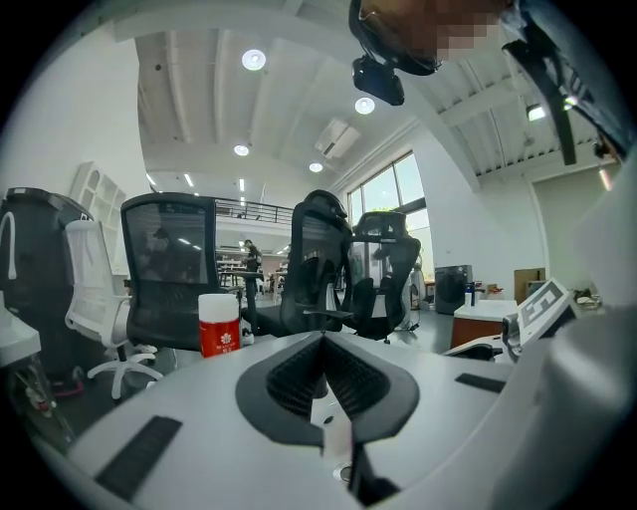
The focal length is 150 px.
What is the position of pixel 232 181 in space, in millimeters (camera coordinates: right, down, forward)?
(-3268, -2757, 4814)

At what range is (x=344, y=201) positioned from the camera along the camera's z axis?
560.4 centimetres

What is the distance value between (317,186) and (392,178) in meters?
3.04

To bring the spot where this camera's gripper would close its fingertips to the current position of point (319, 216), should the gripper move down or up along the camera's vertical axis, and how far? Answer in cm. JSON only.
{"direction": "up", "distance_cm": 24.3}

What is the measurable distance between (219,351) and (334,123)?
5.11m

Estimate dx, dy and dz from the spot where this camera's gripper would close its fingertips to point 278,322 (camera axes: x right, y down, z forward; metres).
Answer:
(-0.198, 0.250, 0.526)

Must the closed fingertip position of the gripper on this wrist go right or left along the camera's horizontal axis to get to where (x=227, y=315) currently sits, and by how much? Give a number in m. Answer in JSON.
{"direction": "left", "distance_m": 0.138}

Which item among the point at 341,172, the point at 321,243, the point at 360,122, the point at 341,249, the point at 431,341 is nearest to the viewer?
the point at 321,243

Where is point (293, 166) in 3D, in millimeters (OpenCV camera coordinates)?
(-1043, -3443, 5282)

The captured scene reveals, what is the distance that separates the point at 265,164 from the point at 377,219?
5680 mm

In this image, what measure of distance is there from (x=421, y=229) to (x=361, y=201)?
2.47 meters

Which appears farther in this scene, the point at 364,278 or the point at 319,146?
the point at 319,146

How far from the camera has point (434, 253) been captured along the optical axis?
2.87 m

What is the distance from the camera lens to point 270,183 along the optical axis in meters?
5.24

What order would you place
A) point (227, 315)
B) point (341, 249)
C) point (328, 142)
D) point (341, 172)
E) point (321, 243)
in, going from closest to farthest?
point (227, 315)
point (321, 243)
point (341, 249)
point (328, 142)
point (341, 172)

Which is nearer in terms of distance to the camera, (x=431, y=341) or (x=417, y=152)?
(x=431, y=341)

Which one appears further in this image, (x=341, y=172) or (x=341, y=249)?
(x=341, y=172)

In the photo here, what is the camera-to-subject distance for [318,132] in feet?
13.12

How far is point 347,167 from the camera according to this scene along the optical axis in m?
4.82

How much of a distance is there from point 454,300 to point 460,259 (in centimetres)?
97.7

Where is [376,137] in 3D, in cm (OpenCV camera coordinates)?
(168.3, -349.9, 363.7)

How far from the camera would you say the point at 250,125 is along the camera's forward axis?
12.091 ft

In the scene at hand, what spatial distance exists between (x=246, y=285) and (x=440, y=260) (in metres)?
3.62

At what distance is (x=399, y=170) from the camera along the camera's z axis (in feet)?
12.44

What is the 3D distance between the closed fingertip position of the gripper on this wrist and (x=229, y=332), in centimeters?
15.9

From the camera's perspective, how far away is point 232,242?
200.20 inches

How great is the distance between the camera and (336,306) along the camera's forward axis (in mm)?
815
